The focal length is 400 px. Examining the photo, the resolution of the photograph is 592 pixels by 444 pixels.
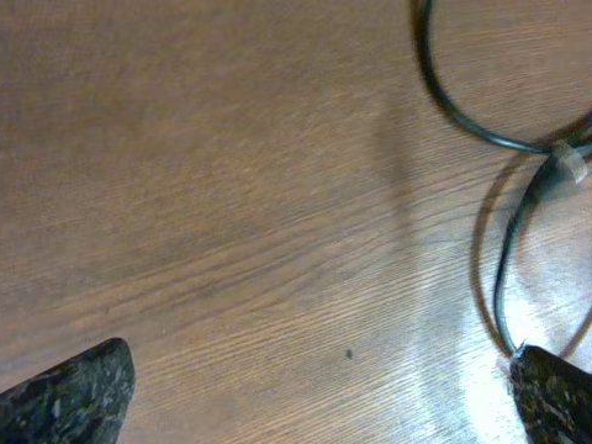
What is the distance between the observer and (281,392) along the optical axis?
0.205 m

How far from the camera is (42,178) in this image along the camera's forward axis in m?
0.182

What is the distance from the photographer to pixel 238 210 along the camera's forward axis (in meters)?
0.201

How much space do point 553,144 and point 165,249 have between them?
0.791 feet

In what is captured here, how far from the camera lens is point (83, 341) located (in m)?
0.185

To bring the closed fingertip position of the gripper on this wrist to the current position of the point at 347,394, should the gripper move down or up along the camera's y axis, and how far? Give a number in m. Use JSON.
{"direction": "down", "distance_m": 0.058}

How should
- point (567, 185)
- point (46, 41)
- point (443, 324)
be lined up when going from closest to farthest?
point (46, 41) < point (443, 324) < point (567, 185)

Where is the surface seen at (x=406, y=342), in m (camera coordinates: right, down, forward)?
(0.062, 0.068, 0.220)

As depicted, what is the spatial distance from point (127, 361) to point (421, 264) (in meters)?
0.168

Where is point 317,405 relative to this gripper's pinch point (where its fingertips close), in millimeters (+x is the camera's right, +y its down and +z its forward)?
(3, 62, 114)

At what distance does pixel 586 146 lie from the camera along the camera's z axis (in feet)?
0.820

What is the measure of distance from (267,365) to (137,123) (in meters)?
0.131

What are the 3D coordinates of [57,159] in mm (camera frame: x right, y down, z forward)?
(-103, -27, 184)

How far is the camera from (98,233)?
0.187 m

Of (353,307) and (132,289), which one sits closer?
(132,289)

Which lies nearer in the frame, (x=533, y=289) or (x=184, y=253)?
(x=184, y=253)

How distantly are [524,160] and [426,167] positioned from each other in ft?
0.235

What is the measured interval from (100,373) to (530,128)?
10.27 inches

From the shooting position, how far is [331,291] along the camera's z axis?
0.211 m

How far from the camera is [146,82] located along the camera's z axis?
0.630ft

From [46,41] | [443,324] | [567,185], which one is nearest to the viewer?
[46,41]

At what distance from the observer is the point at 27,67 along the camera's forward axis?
0.181m

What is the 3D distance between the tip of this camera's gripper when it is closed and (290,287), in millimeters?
112

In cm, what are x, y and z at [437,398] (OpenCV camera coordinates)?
(8.2, 10.3, 22.4)

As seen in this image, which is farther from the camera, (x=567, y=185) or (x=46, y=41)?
(x=567, y=185)

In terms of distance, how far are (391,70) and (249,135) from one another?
0.088 meters

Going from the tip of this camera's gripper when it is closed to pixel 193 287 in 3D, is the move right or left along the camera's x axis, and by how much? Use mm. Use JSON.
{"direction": "left", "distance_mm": 57}
